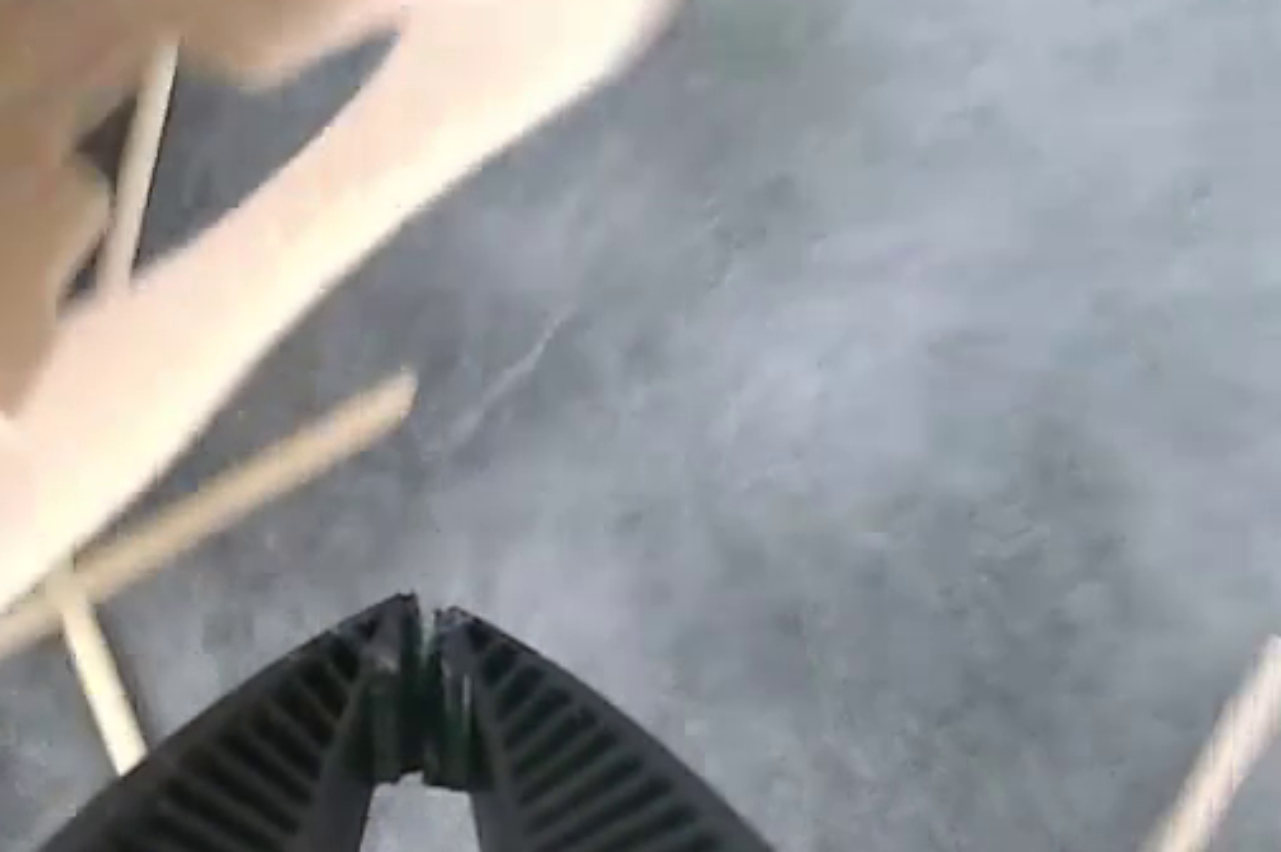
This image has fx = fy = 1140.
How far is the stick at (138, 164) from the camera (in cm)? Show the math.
Physical size ≈ 5.1 cm
Endpoints: (109, 291), (166, 44)
Size in the image = √((166 − 109)² + (291 − 44)²) = 253 px
Depth = focal length × physical size ÷ size in the image = 1140 × 5.1 ÷ 253 = 23.0 cm
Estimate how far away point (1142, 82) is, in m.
0.24
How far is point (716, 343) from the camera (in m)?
0.23
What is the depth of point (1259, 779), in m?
0.23
